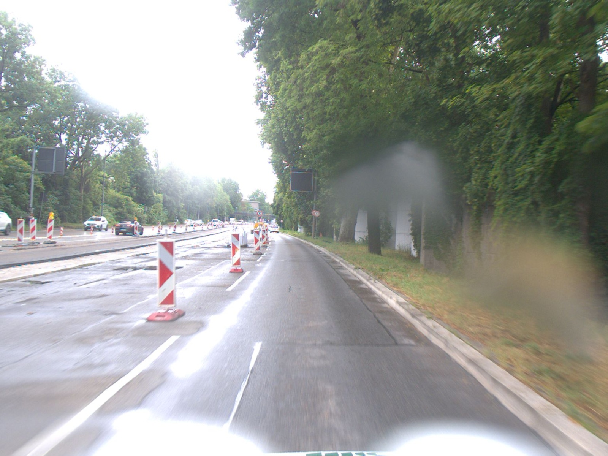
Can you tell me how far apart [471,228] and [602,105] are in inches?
415

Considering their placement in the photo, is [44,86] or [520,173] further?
[44,86]

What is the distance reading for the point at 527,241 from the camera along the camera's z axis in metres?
15.1

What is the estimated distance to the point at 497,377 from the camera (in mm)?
5947

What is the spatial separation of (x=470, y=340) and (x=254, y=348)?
8.63 ft

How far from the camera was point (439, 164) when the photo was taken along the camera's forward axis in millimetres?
19494

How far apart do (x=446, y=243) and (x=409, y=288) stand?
12205 mm

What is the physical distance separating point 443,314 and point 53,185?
66.1m

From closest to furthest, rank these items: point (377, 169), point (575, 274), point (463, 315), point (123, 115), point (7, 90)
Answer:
point (463, 315) → point (575, 274) → point (377, 169) → point (7, 90) → point (123, 115)

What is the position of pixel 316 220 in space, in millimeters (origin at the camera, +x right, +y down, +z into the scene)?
(1511, -850, 74074)

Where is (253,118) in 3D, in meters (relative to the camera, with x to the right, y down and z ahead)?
(-6.34, -13.13, 77.52)

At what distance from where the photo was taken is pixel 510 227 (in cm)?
1532

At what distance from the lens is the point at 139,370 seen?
256 inches

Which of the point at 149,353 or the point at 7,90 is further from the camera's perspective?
the point at 7,90

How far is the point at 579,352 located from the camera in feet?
22.3

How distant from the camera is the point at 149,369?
6.50 m

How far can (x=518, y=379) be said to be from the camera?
18.7ft

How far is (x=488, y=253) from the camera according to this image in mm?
20086

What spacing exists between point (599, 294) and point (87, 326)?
37.2 feet

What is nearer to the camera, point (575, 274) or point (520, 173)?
point (575, 274)

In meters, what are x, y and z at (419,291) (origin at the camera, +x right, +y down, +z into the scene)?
(2.41, 1.26, 12.74)

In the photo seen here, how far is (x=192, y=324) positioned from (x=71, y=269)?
37.6 ft

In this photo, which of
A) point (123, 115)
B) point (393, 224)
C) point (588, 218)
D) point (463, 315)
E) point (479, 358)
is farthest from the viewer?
point (123, 115)
